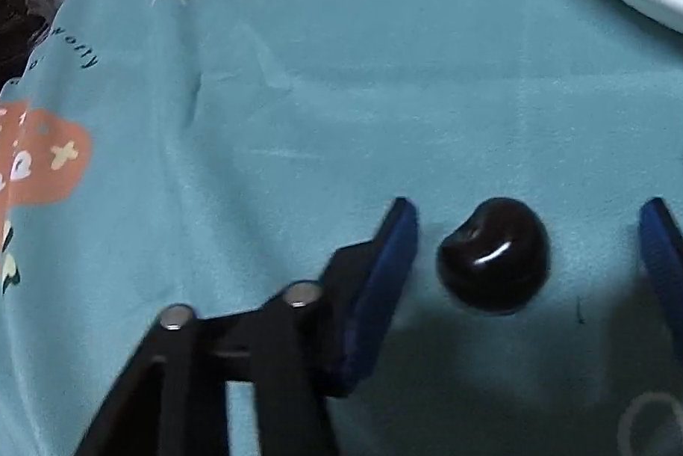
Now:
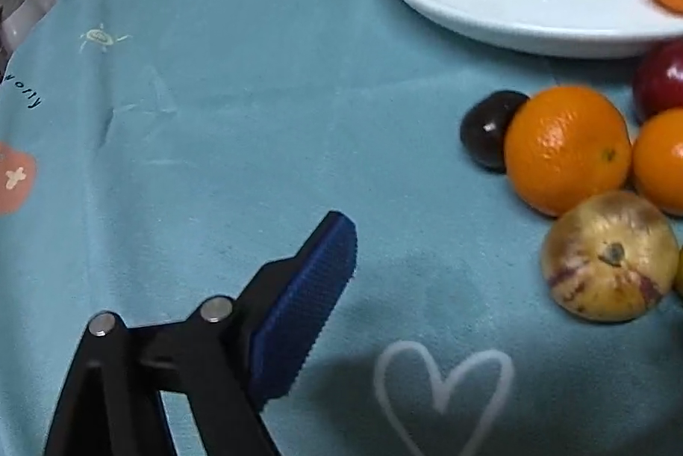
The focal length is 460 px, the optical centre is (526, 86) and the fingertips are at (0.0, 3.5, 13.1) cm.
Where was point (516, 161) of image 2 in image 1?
out of view
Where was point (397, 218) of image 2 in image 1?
[623, 244]
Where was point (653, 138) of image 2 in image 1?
out of view
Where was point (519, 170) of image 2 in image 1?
out of view
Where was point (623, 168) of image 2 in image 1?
out of view
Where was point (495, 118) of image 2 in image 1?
out of view
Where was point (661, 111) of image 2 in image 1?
out of view
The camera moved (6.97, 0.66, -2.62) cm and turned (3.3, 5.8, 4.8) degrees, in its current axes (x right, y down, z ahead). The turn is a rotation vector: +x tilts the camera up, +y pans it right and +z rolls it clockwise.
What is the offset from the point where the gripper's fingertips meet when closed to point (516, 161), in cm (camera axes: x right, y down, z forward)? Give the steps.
In image 1: out of view, so can't triangulate
Depth ≈ 14.4 cm
Right of the camera = (x - centre x) · depth / focal length = (516 - 526) · 14.4 / 460 = -0.3 cm
Down from the camera = (y - centre y) · depth / focal length = (161 - 86) · 14.4 / 460 = 2.3 cm
From the fingertips = (right, down, depth) - fingertips = (-0.3, 2.3, 14.4) - (0.0, 3.5, 13.1) = (-0.3, -1.2, 1.3) cm
If I closed now, would that point be between the fingertips? no
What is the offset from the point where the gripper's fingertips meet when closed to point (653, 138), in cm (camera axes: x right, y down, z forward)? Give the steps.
In image 1: out of view, so can't triangulate
Depth ≈ 15.0 cm
Right of the camera ≈ 4.3 cm
Down from the camera ≈ 1.8 cm
From the fingertips = (right, down, depth) - fingertips = (4.3, 1.8, 15.0) - (0.0, 3.5, 13.1) = (4.3, -1.7, 1.9) cm
If I closed now, would that point be between the fingertips? no
